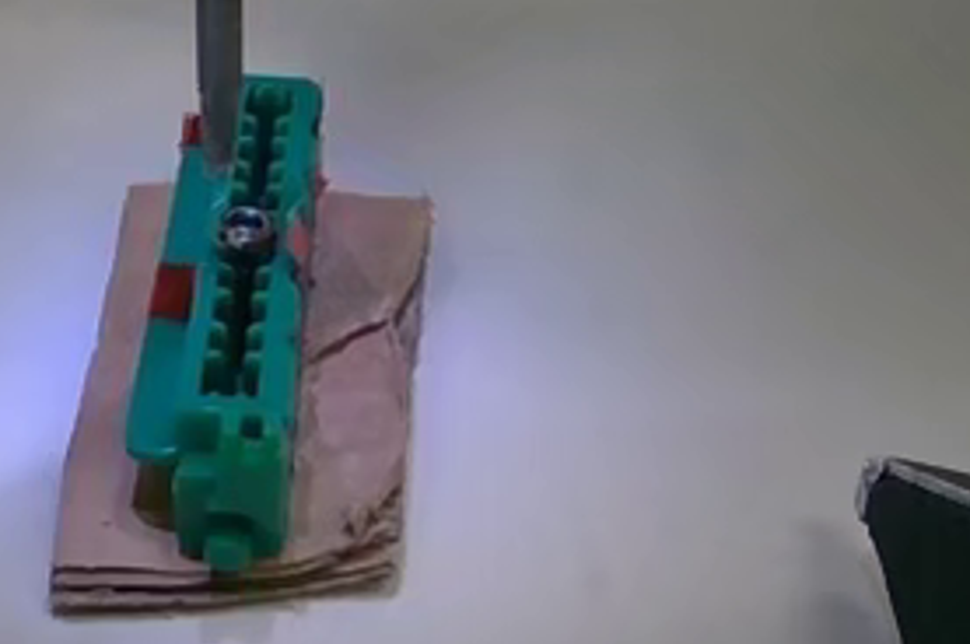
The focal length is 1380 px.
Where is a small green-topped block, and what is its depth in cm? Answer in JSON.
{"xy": [211, 421], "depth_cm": 10.0}
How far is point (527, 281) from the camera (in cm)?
13.2
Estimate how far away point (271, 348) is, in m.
0.103
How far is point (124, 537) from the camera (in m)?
0.109
